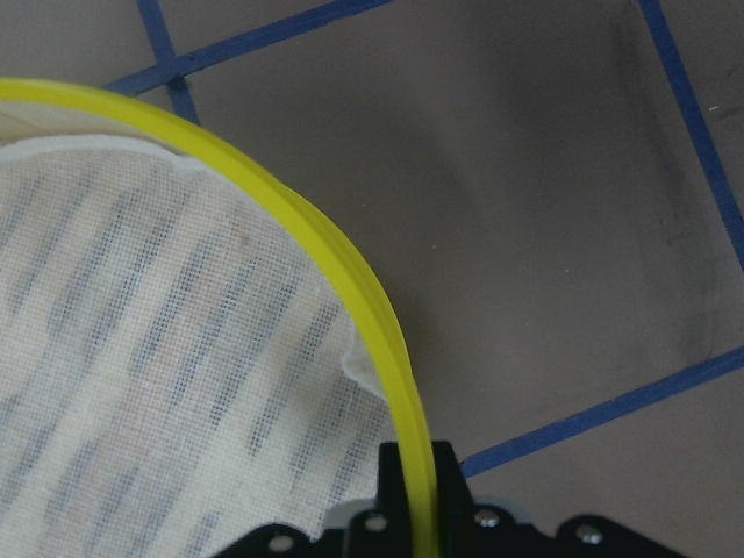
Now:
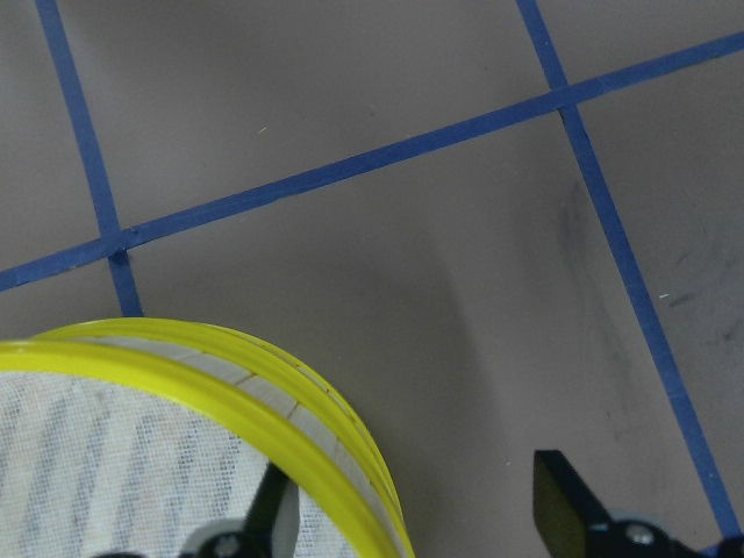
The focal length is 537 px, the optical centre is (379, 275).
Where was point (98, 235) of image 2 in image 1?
[154, 62]
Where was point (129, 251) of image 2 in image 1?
[187, 77]
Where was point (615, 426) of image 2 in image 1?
[668, 233]
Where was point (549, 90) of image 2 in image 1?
out of view
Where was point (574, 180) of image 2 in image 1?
out of view
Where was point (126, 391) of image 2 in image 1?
[213, 182]
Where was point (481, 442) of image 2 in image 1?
[541, 252]
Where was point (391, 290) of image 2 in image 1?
[449, 109]
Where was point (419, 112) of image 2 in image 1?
out of view
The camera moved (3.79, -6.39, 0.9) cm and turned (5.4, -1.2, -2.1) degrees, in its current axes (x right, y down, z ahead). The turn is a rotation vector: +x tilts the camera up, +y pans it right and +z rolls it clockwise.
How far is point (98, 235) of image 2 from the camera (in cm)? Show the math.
Match in image 1: (154, 62)
Lens distortion: small
Corrected for the turn = (154, 62) rotated by (-5.4, 1.2, 2.1) degrees = (181, 113)
Shift in y = 113 - 235 = -122 px
Pixels from centre = 113 - 275 = -162 px
Depth = (focal length · move down - pixels from centre · move ahead) / shift = (537 · (-6.39) - (-162) · 0.9) / (-122) = (-3431.43 - (-145.8)) / (-122) = -3285.63 / (-122) = 26.9 cm
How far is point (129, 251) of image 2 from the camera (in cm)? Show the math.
Match in image 1: (187, 77)
Lens distortion: small
Corrected for the turn = (187, 77) rotated by (-5.4, 1.2, 2.1) degrees = (211, 128)
Shift in y = 128 - 251 = -123 px
Pixels from centre = 128 - 275 = -147 px
Depth = (focal length · move down - pixels from centre · move ahead) / shift = (537 · (-6.39) - (-147) · 0.9) / (-123) = (-3431.43 - (-132.3)) / (-123) = -3299.13 / (-123) = 26.8 cm
